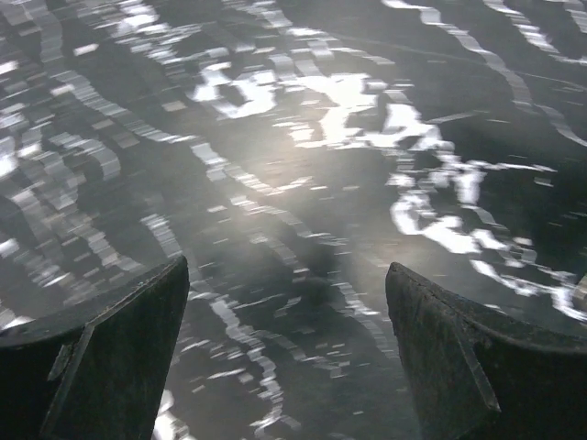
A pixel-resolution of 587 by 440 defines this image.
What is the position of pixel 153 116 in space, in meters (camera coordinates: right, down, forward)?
(-0.076, -0.060, 0.203)

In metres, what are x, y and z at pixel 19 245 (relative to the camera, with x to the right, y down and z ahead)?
(-0.154, 0.013, 0.205)

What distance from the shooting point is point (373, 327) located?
0.204 m

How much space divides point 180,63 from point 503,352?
8.05 inches

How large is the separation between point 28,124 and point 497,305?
0.288m

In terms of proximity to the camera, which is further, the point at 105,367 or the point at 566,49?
the point at 566,49

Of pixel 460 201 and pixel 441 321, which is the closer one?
pixel 441 321

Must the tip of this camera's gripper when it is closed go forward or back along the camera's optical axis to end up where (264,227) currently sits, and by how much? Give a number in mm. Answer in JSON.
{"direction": "forward", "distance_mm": 54}

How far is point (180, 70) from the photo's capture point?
0.664 ft

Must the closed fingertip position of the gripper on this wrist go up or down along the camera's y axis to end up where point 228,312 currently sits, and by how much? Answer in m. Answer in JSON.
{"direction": "down", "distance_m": 0.032}

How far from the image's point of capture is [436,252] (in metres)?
0.203

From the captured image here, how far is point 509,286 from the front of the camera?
0.203m

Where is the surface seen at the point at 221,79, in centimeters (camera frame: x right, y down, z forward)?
(-3.7, -8.1, 20.2)

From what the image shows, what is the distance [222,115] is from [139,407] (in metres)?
0.151

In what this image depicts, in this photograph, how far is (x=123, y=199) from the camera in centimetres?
20.4

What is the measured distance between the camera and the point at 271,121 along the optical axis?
0.203 m

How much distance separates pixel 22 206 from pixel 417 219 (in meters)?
0.226

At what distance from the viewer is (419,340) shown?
0.106 m

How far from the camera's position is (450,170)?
0.664 feet

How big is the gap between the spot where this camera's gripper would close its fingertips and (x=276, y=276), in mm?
56

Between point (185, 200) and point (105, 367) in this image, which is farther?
point (185, 200)

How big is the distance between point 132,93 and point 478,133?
197 mm

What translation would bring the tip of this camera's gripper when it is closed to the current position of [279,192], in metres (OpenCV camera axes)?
(-0.002, -0.035, 0.054)

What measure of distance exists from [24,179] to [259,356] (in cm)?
16.9

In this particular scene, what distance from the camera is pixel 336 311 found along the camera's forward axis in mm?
204
